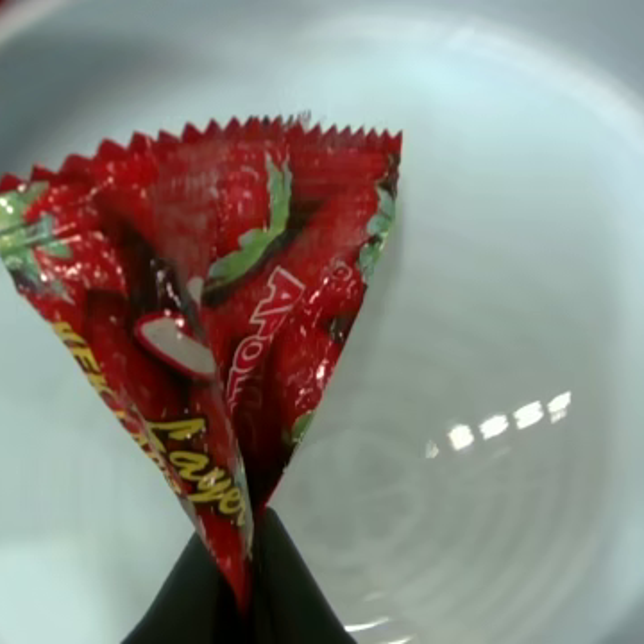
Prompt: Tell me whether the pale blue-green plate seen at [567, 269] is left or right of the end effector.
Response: It's right for the pale blue-green plate seen at [567, 269].

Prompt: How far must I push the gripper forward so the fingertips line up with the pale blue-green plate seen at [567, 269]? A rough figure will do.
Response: Estimated 0.03 metres.

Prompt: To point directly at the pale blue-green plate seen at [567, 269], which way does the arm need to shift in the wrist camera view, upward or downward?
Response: Up, as the camera sees it.

